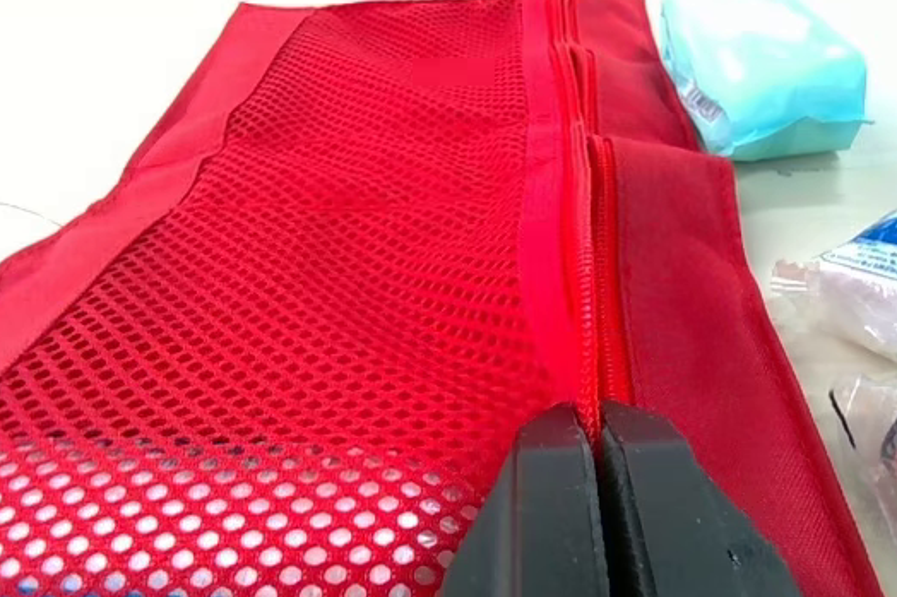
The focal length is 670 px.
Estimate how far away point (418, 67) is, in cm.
21.7
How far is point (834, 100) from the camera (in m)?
0.188
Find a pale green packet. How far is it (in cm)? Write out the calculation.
Position in the image: (767, 77)
Opposite edges: (670, 72), (865, 72)
Apparent span = 865 - 670 = 195 px
True span: about 5.8 cm
Distance from the camera = focal length * true span / apparent span = 670 * 5.8 / 195 = 19.9 cm
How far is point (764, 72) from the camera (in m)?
0.187
